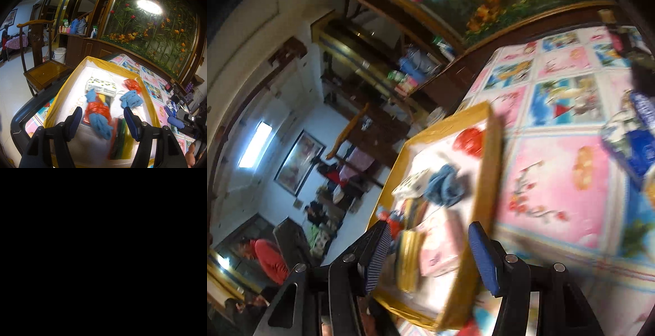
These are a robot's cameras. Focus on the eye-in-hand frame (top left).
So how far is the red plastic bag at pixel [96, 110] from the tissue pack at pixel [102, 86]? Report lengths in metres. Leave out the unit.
0.07
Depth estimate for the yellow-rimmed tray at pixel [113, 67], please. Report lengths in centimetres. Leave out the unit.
31
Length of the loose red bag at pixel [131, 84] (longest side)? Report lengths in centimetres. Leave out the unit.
7
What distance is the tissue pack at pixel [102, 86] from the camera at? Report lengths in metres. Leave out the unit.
0.19
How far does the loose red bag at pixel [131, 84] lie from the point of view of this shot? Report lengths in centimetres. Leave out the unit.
26
